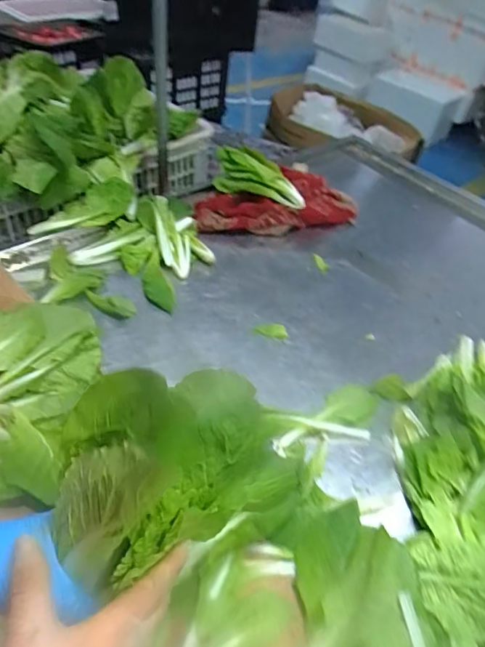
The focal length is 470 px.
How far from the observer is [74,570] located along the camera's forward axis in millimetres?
296

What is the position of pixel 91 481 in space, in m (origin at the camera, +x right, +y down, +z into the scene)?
(-0.091, 0.095, 0.283)

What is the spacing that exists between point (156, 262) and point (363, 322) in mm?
325

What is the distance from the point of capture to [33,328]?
1.889ft

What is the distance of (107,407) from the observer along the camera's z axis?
0.295m

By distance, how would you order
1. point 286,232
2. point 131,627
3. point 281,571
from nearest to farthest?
1. point 131,627
2. point 281,571
3. point 286,232

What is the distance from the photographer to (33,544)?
27.8 centimetres

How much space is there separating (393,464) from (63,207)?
60.6cm

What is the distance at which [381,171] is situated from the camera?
104.1 centimetres

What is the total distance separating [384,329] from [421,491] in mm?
259

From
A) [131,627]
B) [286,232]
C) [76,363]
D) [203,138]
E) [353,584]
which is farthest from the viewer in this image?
[203,138]

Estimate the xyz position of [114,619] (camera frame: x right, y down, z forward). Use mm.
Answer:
(-72, 165, 262)

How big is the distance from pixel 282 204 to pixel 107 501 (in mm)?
643

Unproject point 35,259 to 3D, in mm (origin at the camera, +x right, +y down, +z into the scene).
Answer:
(-313, -96, 711)

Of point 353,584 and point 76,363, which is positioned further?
point 76,363

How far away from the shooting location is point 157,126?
83.3 cm

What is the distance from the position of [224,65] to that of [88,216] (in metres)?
1.484

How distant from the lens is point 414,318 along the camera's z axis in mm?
711

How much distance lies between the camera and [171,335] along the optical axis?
25.05 inches

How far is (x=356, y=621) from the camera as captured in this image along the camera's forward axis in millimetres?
379

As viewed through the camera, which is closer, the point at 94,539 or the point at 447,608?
the point at 94,539

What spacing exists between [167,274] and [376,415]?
36.6 cm

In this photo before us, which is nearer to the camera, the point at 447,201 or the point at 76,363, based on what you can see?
the point at 76,363
